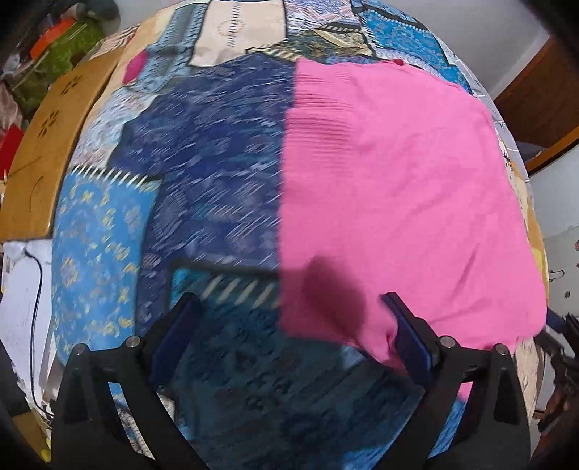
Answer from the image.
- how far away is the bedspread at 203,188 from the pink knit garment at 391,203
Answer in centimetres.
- 12.6 cm
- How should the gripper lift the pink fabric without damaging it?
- Pinch a fold gently and lift slowly.
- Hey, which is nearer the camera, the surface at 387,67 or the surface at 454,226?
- The surface at 454,226, it seems.
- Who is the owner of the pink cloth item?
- The photo cannot tell.
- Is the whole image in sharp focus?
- No, parts of the image appear soft or blurred.
